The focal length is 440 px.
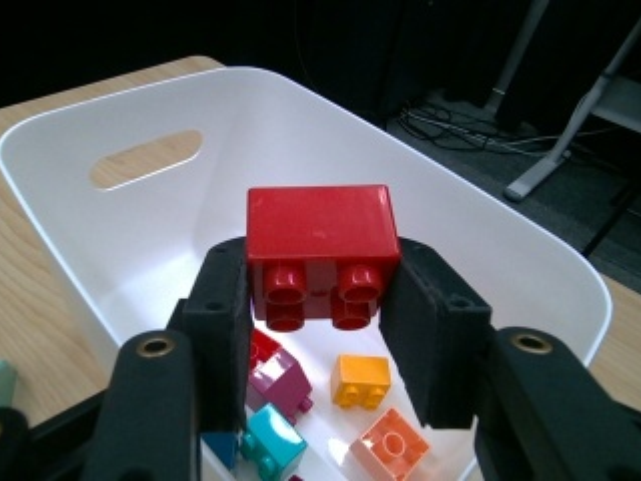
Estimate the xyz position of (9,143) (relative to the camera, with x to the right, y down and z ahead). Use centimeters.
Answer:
(-15.0, -4.7, 19.6)

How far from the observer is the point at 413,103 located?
2100mm

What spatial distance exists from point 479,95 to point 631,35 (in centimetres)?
67.8

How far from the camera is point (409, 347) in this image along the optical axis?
86mm

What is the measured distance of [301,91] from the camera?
0.924 ft

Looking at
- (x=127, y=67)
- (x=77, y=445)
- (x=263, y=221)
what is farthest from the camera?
(x=127, y=67)

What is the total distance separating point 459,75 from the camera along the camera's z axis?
2095mm

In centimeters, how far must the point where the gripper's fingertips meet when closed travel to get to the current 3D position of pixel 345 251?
2.3

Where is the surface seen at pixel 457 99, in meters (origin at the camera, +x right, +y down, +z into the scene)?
(0.664, -0.691, 2.189)

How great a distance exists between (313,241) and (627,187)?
6.955ft

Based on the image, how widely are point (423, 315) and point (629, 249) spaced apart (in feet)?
5.98

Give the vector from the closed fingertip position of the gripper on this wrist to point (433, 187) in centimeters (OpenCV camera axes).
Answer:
(6.3, -3.6, 13.2)

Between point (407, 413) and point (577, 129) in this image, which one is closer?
point (407, 413)

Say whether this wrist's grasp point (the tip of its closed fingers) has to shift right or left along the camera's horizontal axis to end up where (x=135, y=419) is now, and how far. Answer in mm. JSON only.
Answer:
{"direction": "left", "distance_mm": 21}

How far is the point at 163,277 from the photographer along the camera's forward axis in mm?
334

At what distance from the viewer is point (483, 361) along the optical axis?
75 millimetres

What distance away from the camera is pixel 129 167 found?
1.401ft

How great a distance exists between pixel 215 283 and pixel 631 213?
2.04 metres

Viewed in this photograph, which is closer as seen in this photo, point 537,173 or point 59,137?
point 59,137

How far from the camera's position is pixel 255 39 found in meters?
1.29

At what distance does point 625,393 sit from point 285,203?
35.9 centimetres

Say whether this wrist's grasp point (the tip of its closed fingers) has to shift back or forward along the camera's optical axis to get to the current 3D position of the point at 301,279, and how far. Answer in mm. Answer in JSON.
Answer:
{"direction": "back", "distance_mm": 22}

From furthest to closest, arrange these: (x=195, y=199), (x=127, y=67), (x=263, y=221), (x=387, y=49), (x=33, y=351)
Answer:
(x=387, y=49) > (x=127, y=67) > (x=195, y=199) > (x=33, y=351) > (x=263, y=221)

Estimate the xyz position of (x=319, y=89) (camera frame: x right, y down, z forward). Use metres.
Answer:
(-0.007, -0.560, 1.615)

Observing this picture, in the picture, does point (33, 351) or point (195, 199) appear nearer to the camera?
point (33, 351)

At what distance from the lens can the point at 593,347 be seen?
0.17 m

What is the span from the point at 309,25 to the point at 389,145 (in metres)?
1.35
